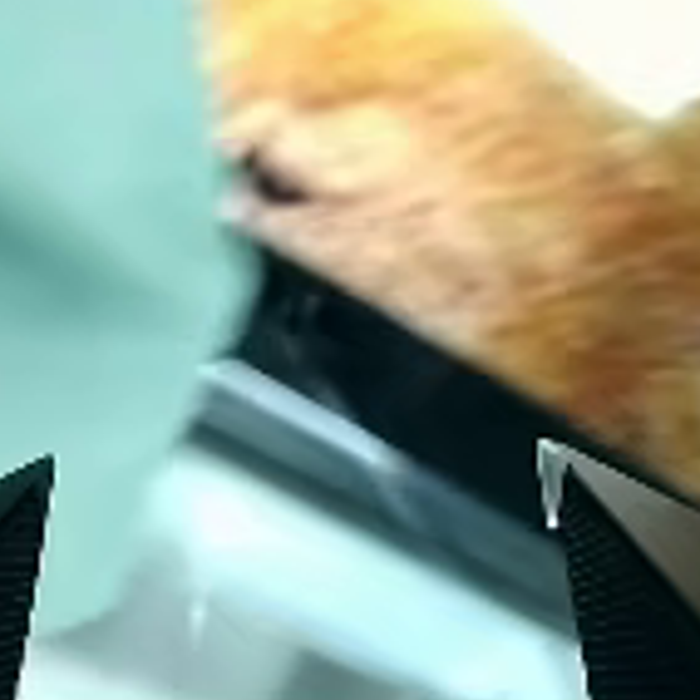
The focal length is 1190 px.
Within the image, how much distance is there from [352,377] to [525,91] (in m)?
0.107

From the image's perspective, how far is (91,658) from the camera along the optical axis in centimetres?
41.3

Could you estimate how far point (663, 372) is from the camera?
430 mm

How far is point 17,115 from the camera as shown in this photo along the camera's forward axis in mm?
323

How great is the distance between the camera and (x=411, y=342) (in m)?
0.394

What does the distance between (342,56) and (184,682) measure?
230 millimetres

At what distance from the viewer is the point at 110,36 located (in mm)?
322

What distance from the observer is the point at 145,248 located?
35.1 cm

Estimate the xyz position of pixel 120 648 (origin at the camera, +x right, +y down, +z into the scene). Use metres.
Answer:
(-0.080, 0.105, 0.415)

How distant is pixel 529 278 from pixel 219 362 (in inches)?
4.21

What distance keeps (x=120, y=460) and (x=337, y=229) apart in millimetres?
102

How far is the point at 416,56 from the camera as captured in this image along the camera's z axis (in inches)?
13.81

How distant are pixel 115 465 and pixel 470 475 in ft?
0.415

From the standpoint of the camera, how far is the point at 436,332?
39.5 centimetres

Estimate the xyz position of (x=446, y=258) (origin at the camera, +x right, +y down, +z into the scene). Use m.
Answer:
(0.031, -0.030, 0.384)

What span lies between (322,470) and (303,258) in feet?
0.260

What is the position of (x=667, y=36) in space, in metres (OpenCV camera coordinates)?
(0.099, -0.098, 0.372)

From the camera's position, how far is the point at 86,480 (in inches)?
14.97
